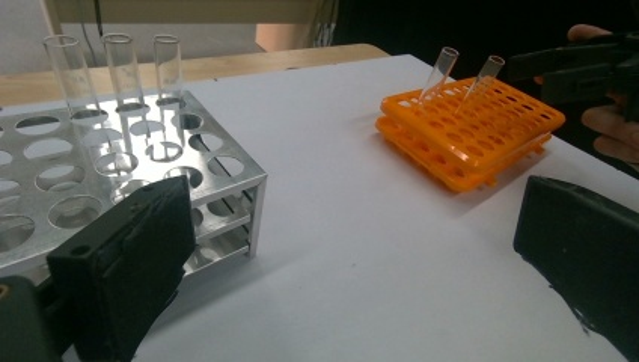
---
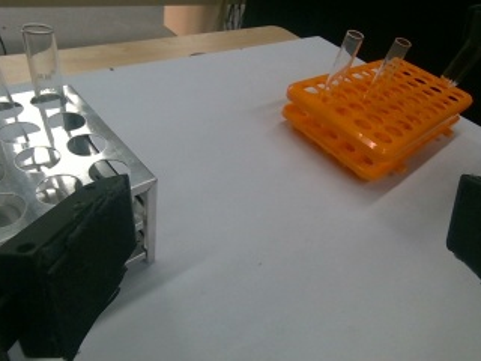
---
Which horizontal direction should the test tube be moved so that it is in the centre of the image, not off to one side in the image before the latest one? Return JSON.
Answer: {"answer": "right"}
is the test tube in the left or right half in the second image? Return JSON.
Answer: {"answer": "left"}
